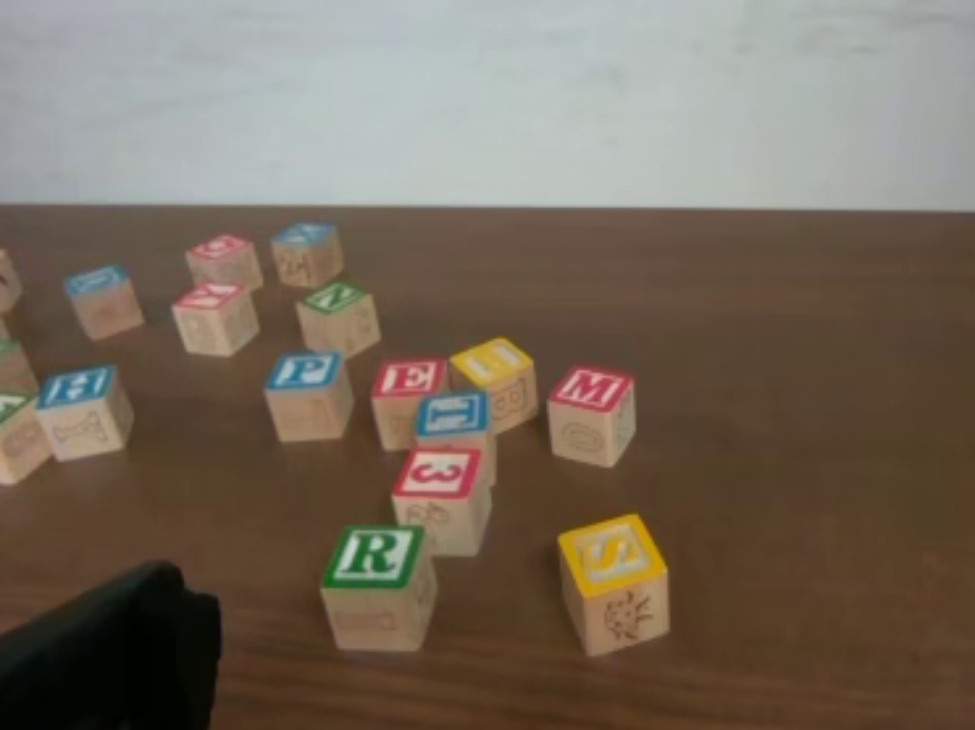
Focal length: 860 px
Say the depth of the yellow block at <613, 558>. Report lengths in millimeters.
~292 mm
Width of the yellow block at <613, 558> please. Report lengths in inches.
~1.1 in
